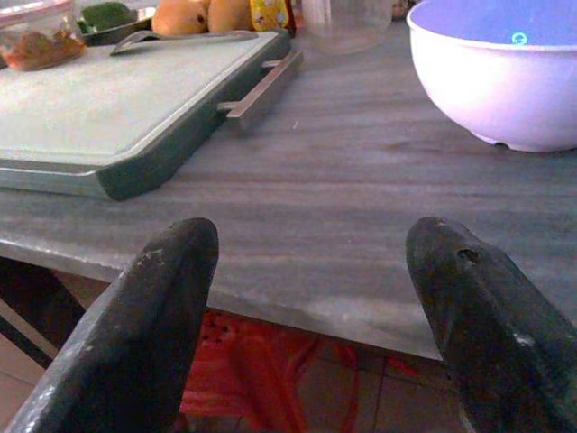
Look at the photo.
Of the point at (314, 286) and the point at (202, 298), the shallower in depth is the point at (202, 298).
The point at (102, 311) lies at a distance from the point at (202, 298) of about 3.2 cm.
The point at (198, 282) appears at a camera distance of 8.7 cm.
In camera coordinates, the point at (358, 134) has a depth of 23.5 cm.
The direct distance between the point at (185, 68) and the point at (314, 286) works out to 28.2 cm.
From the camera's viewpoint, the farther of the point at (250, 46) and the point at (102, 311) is the point at (250, 46).
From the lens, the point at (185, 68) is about 34.8 cm away.
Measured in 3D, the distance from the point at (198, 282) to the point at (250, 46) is 34.3 cm.
